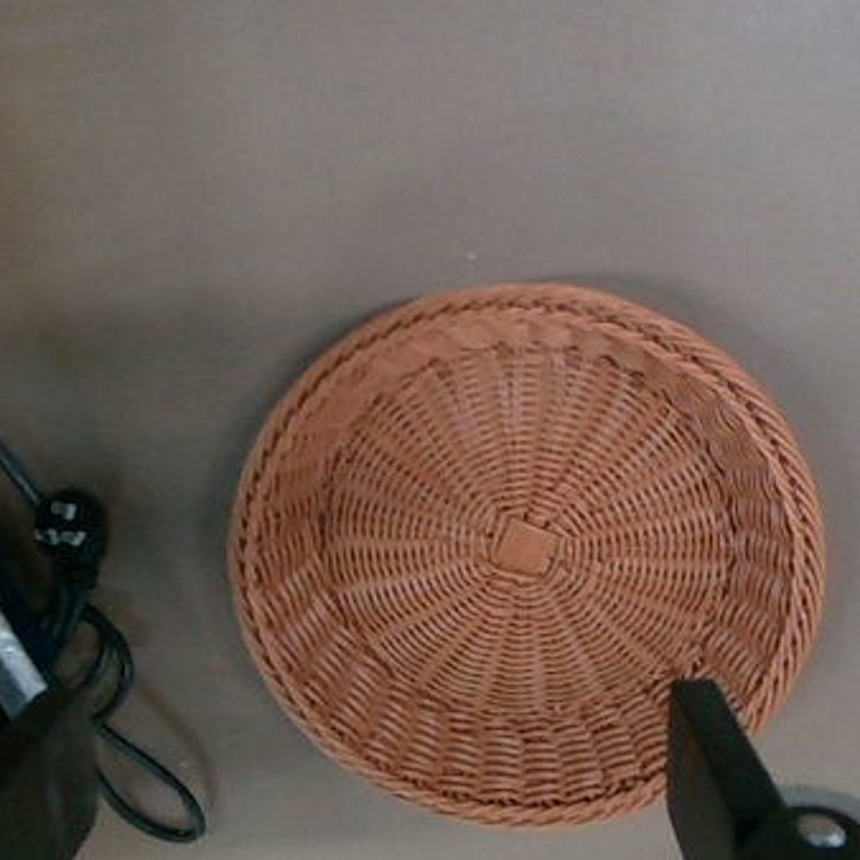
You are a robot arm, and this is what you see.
Question: Exceeds 50 centimeters in width: the basket at 527,550?
[a] Yes [b] No
Answer: [b] No

Question: camera to the basket at 527,550 distance pls
[a] 52.3 centimeters [b] 13.4 centimeters [c] 26.5 centimeters
Answer: [a] 52.3 centimeters

